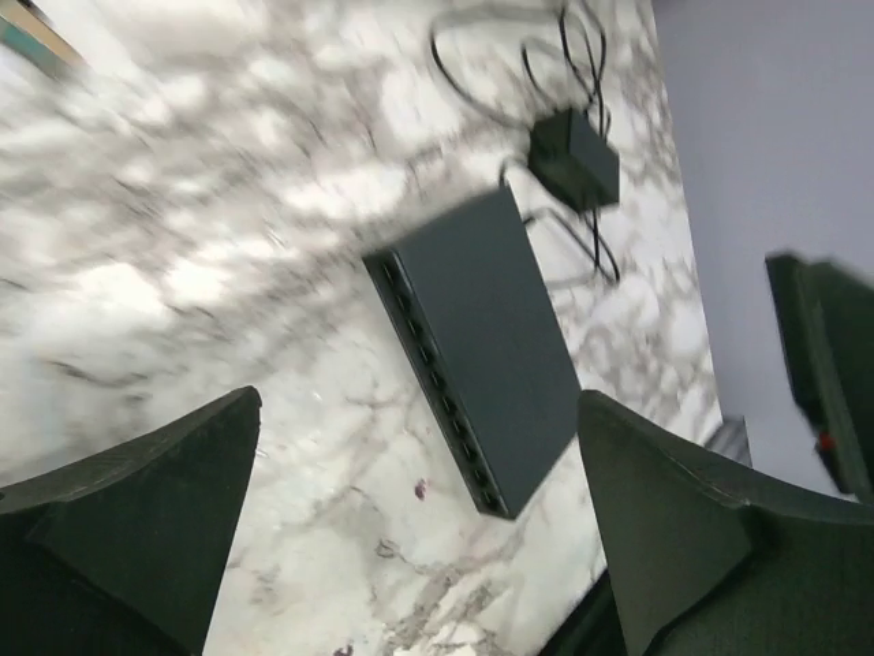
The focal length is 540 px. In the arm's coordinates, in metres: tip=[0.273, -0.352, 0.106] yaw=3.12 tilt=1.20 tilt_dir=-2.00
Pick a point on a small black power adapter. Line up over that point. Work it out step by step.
Small black power adapter: pixel (571, 160)
Spot straight below the gripper: (258, 407)
Gap right in the picture ≈ 0.187 m
Gap up in the picture ≈ 0.160 m
Picture right, in the arm's axes = (cos(yaw), sin(yaw)) = (cos(3.12), sin(3.12)) = (-1.000, 0.022)
Picture up, in the arm's axes = (-sin(yaw), cos(yaw)) = (-0.022, -1.000)
Move = gap right × picture right + gap up × picture up = 0.187 × (-1.000, 0.022) + 0.160 × (-0.022, -1.000) = (-0.191, -0.156) m
Goal = tip + move = (0.273, -0.352) + (-0.191, -0.156) = (0.082, -0.508) m
Length of the move = √((-0.191)² + (-0.156)²) = 0.247 m
Lined up before moving (within 0.02 m)? 0.247 ≥ 0.02, so no
